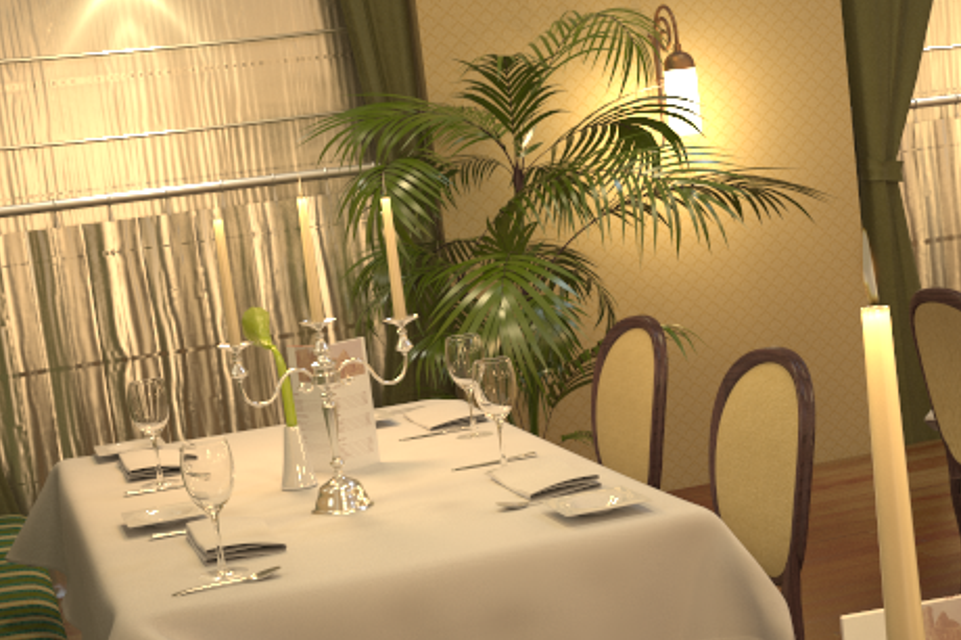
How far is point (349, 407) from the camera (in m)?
3.91
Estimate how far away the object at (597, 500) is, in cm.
327.4
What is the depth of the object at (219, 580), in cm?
304.0
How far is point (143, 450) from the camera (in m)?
4.39
